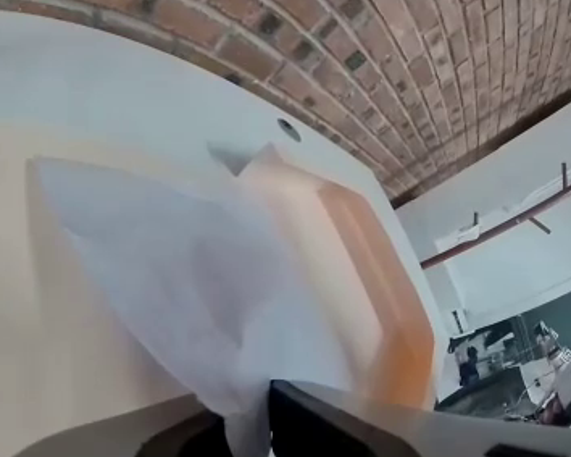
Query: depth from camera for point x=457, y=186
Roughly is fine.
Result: ~1062 mm
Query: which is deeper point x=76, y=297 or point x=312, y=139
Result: point x=312, y=139
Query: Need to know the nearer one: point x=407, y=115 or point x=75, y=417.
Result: point x=75, y=417
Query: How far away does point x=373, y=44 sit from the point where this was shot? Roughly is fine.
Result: ~425 mm
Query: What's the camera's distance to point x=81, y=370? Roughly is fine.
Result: ~84 mm
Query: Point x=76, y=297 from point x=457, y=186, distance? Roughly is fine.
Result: ~1369 mm
